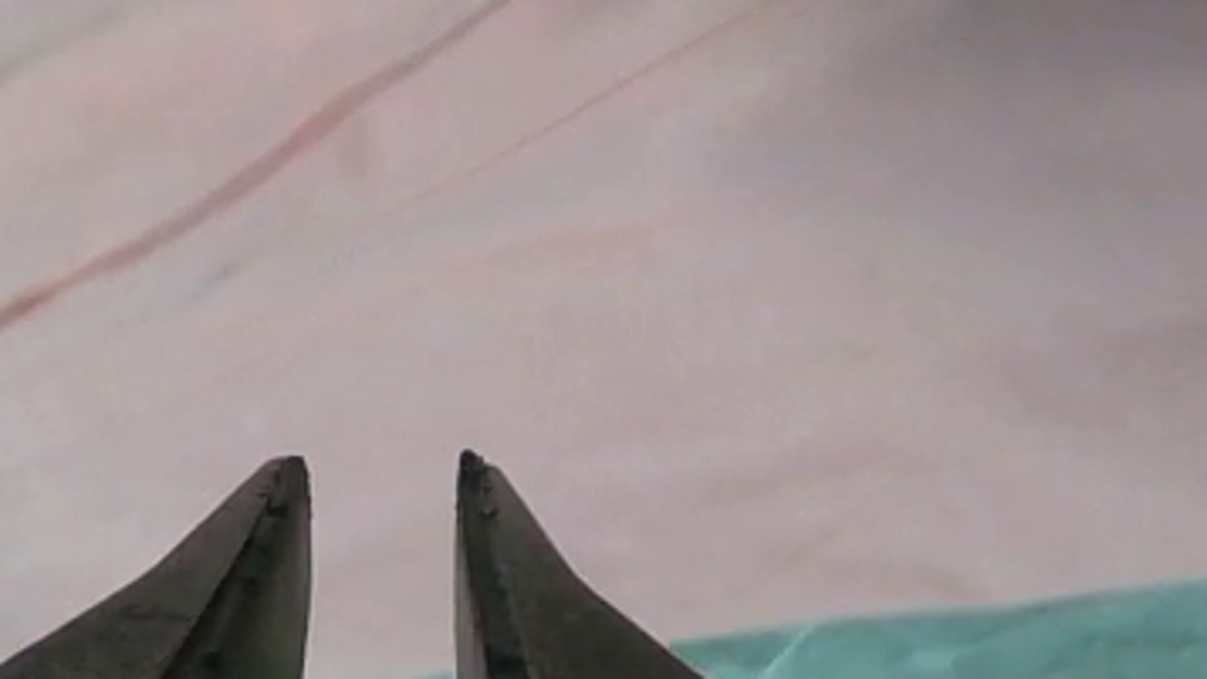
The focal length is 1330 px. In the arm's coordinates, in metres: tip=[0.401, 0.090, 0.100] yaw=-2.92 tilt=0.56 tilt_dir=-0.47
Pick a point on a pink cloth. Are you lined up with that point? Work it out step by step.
Pink cloth: pixel (627, 11)
Where the gripper would land: (628, 200)
Error right in the picture ~ -0.002 m
Error up in the picture ~ 0.031 m
Picture right, in the arm's axes = (cos(yaw), sin(yaw)) = (cos(-2.92), sin(-2.92)) = (-0.976, -0.220)
Picture up, in the arm's axes = (-sin(yaw), cos(yaw)) = (0.220, -0.976)
Move = error right * picture right + error up * picture up = -0.002 * (-0.976, -0.220) + 0.031 * (0.220, -0.976) = (0.009, -0.030) m
Target = tip + move = (0.401, 0.090) + (0.009, -0.030) = (0.410, 0.060) m
Length of the move = sqrt(0.009**2 + (-0.030)**2) = 0.031 m
Lined up (within 0.02 m)? 0.031 >= 0.02, so no
